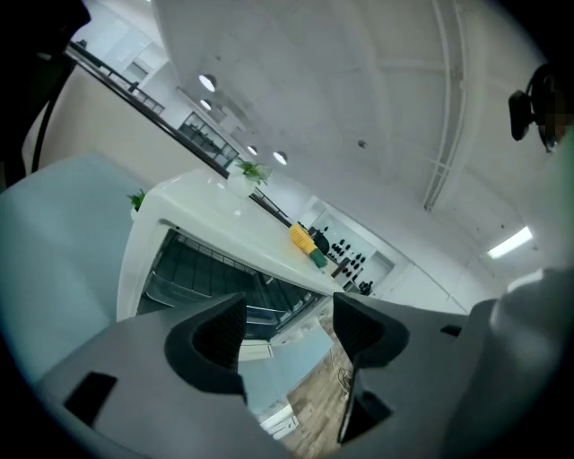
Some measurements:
- Estimate the distance between the camera and the oven @ [207, 223]. (Unit: feet) Reply in plain English.
- Looks like 0.3 feet.
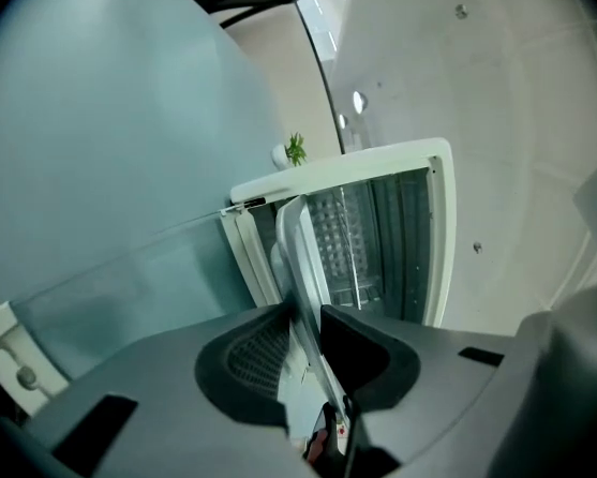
- Estimate the distance between the camera and point [250, 197]. (Unit: feet) Reply in plain English.
- Looks like 0.6 feet.
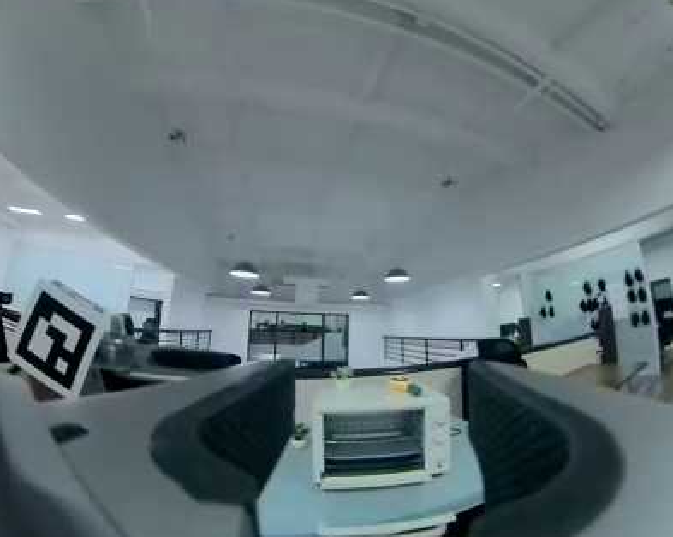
- Estimate the distance between the camera and the oven @ [381, 436]. (Unit: feet) Reply in plain English.
- Looks like 3.0 feet.
